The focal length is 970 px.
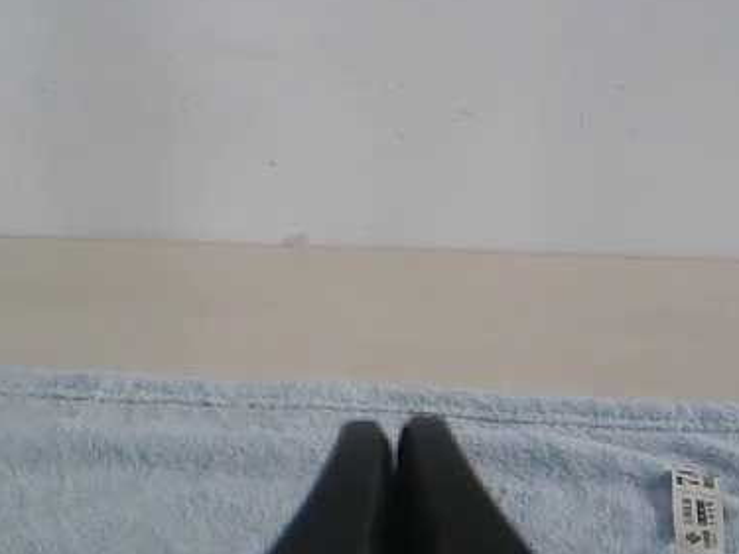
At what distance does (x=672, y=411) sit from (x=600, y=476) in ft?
0.218

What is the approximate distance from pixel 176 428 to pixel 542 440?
186mm

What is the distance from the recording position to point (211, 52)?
26.09 inches

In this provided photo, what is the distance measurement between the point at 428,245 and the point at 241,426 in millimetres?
240

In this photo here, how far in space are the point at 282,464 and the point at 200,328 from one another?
6.21 inches

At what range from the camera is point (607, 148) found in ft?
2.074

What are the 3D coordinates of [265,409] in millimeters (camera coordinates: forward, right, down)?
(517, -55, 69)

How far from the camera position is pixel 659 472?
44.8 cm

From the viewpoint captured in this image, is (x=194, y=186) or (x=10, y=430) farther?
(x=194, y=186)

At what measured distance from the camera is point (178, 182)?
71.5 cm

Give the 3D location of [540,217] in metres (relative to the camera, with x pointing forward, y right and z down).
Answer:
(0.666, 0.118, -0.041)

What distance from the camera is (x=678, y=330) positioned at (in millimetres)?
568

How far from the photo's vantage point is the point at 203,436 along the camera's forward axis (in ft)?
1.637

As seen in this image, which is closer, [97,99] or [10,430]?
[10,430]

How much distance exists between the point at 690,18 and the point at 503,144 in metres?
0.142

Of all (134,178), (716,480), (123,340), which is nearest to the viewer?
(716,480)

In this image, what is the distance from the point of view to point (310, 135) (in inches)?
26.58

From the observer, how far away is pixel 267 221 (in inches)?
28.11

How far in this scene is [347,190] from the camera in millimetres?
688

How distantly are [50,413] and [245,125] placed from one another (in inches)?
9.84

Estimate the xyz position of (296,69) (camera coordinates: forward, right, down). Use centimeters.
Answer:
(65.5, -4.9, -14.1)

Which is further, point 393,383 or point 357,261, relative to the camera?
point 357,261

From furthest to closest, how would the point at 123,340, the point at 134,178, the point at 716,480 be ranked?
the point at 134,178 > the point at 123,340 > the point at 716,480
